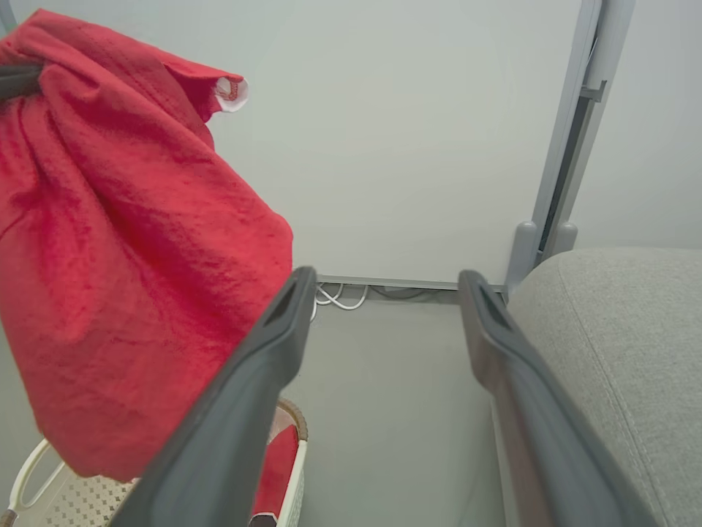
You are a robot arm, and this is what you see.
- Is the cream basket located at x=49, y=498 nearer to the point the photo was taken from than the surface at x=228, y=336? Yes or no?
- no
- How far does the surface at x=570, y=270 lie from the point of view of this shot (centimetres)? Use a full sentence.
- The surface at x=570, y=270 sits 37.8 centimetres from the camera.
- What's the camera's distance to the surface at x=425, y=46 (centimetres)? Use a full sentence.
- Along the camera's viewing axis, the surface at x=425, y=46 is 55.6 centimetres out.
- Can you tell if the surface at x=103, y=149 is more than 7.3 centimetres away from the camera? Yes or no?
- yes
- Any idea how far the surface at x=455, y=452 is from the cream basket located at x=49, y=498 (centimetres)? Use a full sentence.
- The surface at x=455, y=452 and the cream basket located at x=49, y=498 sit about 52.8 centimetres from each other.
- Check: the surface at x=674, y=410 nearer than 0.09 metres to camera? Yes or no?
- no
